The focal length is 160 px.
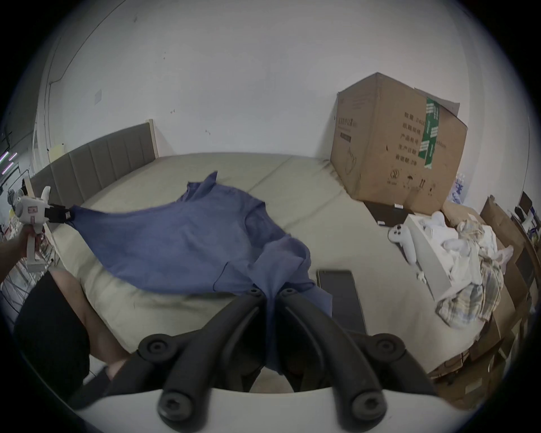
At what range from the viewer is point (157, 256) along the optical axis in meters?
0.284

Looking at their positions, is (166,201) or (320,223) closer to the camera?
(320,223)

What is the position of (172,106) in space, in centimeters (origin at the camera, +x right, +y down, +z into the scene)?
(-79.9, -90.6, 94.3)

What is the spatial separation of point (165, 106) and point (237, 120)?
2.274ft

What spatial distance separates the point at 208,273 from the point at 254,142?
1034 millimetres

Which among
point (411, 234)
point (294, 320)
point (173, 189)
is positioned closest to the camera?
point (294, 320)

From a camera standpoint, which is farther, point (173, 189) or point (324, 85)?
point (324, 85)

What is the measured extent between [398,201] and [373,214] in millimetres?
189

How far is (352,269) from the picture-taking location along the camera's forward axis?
307mm

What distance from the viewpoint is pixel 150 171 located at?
32.97 inches

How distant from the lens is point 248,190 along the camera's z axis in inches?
22.99

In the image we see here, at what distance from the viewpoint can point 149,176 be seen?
0.767m

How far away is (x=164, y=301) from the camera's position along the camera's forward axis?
22.4 centimetres

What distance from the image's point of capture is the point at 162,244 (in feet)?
1.022

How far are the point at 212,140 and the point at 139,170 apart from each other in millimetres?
614

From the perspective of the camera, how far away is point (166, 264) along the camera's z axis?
26.9 centimetres

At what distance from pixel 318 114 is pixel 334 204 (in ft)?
2.452

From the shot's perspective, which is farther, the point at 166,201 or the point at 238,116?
the point at 238,116

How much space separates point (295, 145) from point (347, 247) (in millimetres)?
893

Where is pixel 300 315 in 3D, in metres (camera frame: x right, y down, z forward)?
(0.015, 0.049, 0.069)

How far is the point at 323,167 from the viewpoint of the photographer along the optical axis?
0.872 metres

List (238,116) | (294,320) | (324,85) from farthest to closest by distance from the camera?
(238,116) → (324,85) → (294,320)

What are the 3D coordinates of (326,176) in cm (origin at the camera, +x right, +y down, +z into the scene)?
(28.5, -20.6, 76.3)
